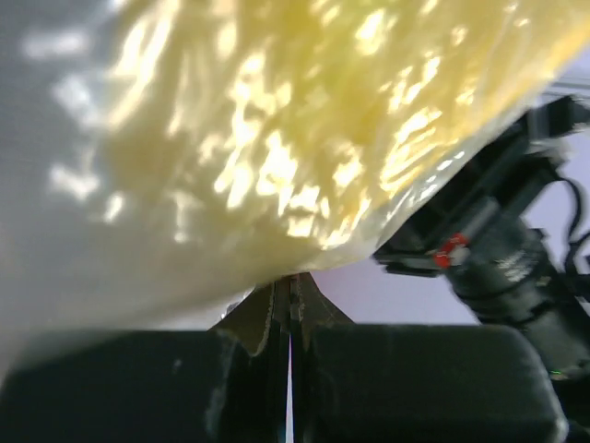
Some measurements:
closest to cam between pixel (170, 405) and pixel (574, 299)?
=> pixel (170, 405)
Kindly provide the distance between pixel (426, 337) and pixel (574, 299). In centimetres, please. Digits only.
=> 22.7
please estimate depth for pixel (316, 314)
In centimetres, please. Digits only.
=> 9.0
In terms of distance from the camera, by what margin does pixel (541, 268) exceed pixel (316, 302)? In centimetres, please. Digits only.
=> 10.0
